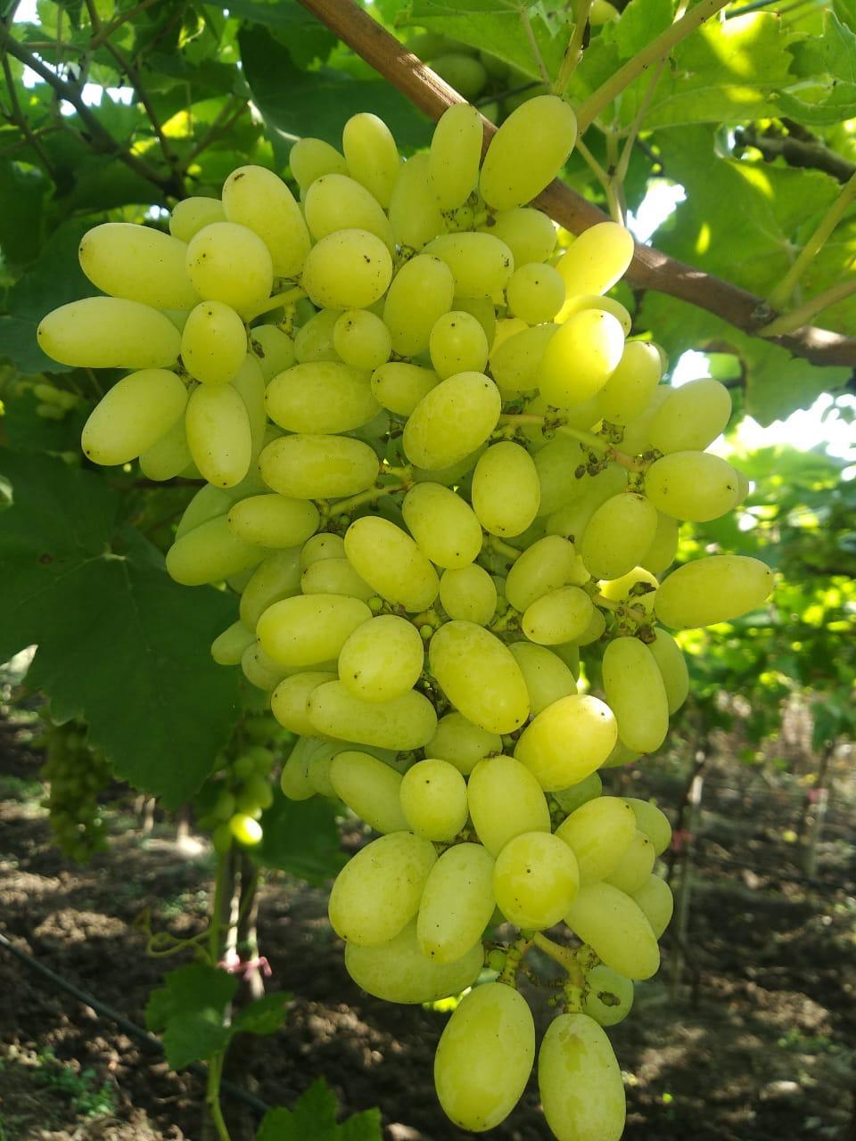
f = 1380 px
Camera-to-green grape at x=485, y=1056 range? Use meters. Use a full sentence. The depth at the green grape at x=485, y=1056 is 0.249 m.
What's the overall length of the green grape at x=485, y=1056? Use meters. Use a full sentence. The longest measurement of the green grape at x=485, y=1056 is around 0.027 m.
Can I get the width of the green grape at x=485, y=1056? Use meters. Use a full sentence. The width across the green grape at x=485, y=1056 works out to 0.017 m.
